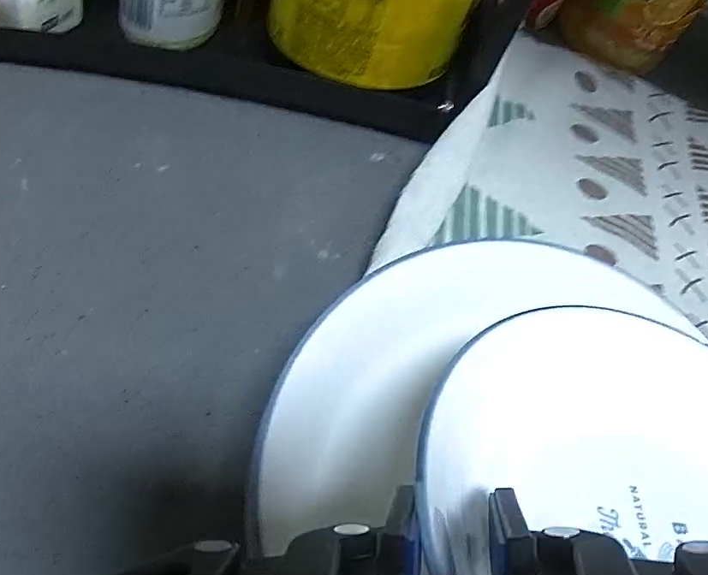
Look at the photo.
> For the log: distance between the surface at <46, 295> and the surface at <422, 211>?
16.1 centimetres
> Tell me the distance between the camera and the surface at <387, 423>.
19.3 centimetres
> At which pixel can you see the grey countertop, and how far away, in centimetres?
<38, 293>, 23.8 centimetres
